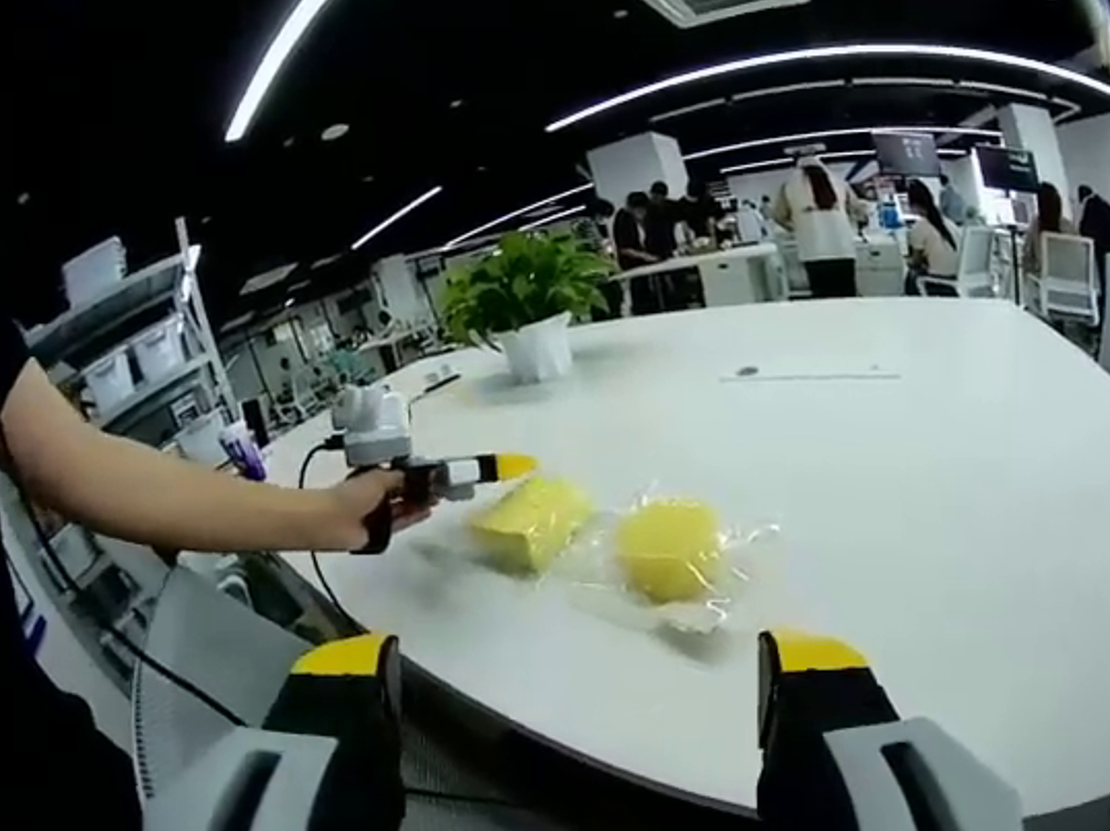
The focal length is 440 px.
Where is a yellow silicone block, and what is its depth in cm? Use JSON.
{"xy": [669, 547], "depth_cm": 29.1}
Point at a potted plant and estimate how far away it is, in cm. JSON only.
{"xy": [518, 295], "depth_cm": 80.9}
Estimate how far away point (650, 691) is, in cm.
23.2
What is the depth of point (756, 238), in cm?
472.5
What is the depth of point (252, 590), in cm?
87.4
